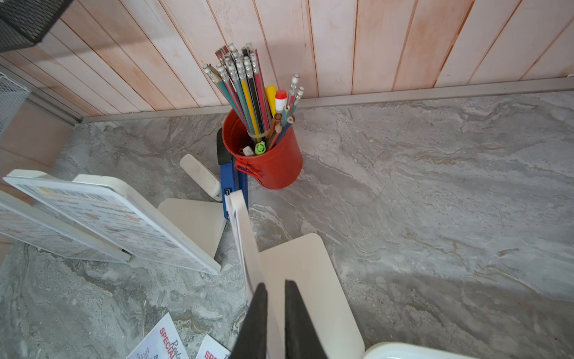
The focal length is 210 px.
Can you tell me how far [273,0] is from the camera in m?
0.29

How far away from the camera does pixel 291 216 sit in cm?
34.7

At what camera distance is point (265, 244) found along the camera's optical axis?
0.34 meters

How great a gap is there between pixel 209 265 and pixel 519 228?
0.40m

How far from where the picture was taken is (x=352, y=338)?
27.6 centimetres

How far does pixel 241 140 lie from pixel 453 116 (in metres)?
0.33

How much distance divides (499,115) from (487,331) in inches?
10.74

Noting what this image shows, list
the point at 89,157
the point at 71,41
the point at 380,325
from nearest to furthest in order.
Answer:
the point at 380,325 → the point at 71,41 → the point at 89,157

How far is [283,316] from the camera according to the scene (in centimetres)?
30.0

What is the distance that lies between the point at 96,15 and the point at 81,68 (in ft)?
0.57

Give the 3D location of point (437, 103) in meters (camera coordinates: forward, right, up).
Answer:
(0.356, 0.245, 0.117)

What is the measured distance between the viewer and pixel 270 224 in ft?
1.15

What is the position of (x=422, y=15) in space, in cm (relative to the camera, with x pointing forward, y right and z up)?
(28.9, 18.2, 20.7)

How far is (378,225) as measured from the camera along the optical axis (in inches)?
12.34

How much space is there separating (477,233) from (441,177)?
0.08m

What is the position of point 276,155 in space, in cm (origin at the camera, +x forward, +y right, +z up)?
(27.6, -1.5, 3.0)

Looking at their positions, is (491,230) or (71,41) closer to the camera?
(491,230)

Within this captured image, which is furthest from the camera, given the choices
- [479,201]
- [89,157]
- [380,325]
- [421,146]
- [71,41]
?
[89,157]

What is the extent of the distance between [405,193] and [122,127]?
25.60 inches

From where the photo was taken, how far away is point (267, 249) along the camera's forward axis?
33.5 centimetres

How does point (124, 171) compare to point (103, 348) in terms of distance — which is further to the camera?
point (124, 171)

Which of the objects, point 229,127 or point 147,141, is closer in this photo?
point 229,127

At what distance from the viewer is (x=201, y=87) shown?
17.80 inches
